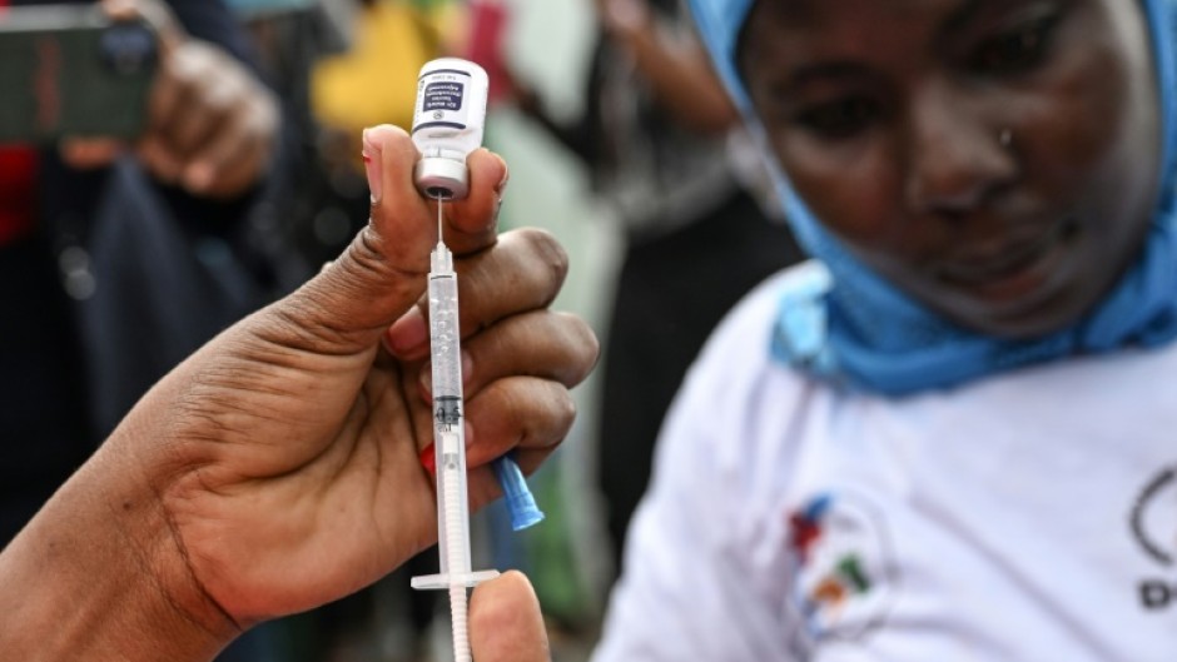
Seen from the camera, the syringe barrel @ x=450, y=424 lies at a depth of 54.2 cm.
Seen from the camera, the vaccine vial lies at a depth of 51.6 cm.
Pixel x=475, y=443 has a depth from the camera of 55.2 cm.
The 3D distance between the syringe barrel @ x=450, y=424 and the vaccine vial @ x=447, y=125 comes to 7.9 cm.
